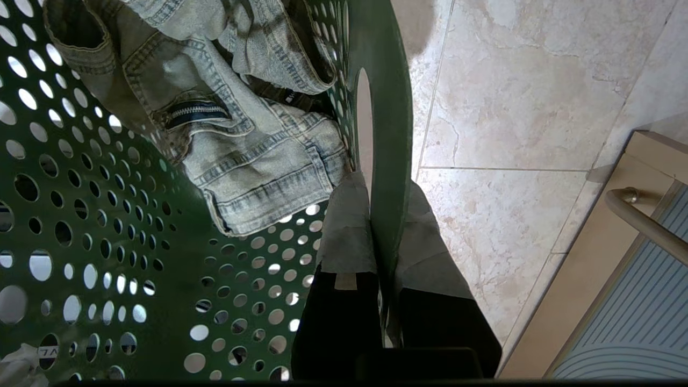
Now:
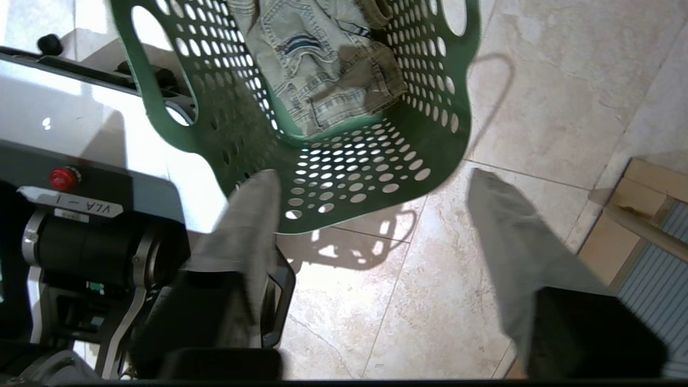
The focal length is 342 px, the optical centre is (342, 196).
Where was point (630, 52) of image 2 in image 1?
[628, 14]
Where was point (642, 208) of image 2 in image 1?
[648, 188]
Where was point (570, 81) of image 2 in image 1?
[556, 62]
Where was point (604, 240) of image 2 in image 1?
[607, 221]
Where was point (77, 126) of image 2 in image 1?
out of view
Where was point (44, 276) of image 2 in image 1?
out of view
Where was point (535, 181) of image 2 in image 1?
[527, 173]
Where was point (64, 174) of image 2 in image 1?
out of view
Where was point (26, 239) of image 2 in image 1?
out of view
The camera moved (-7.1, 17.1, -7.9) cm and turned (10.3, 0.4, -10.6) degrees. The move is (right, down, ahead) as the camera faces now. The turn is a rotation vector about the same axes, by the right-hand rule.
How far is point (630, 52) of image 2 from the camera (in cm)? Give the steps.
Same point in image 1: (628, 14)
Lens distortion: too large to triangulate
Depth: about 62.4 cm
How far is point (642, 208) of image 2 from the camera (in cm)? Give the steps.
Same point in image 1: (648, 188)
Lens distortion: too large to triangulate
Depth: about 65.8 cm
